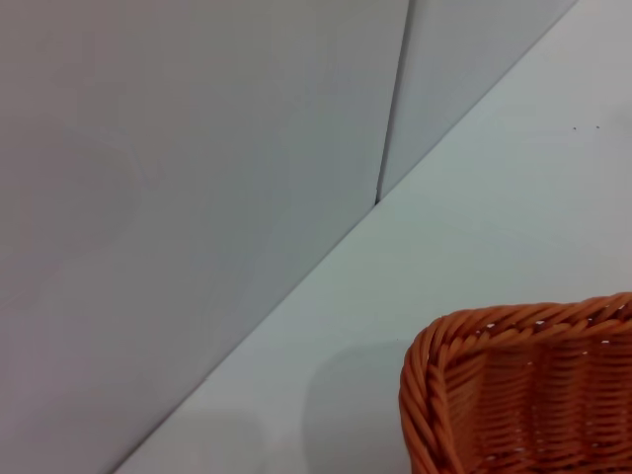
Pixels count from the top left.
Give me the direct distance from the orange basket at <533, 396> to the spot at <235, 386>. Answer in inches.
~5.4 inches
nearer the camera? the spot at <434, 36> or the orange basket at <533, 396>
The orange basket at <533, 396>
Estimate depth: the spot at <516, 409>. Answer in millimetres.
~256 millimetres
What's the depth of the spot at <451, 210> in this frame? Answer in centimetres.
~36.3 centimetres
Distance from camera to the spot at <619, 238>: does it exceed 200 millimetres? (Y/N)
Y
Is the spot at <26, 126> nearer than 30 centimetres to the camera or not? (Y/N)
Y
